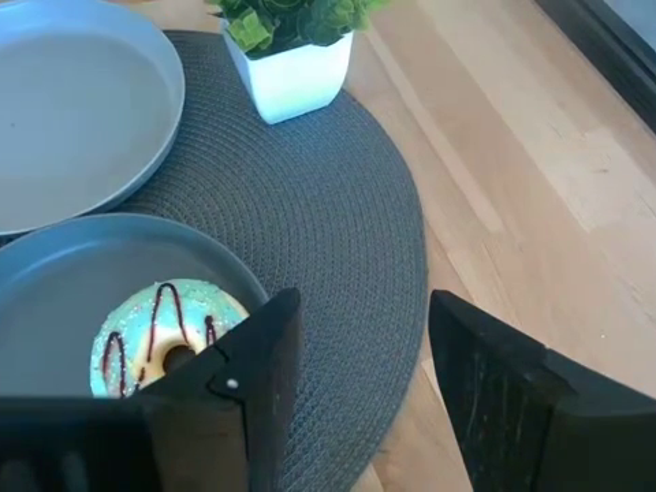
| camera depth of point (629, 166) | 0.308 m |
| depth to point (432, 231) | 0.279 m |
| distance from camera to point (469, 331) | 0.082 m |
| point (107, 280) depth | 0.252 m |
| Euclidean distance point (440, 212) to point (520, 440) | 0.229 m |
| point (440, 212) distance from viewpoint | 0.285 m |
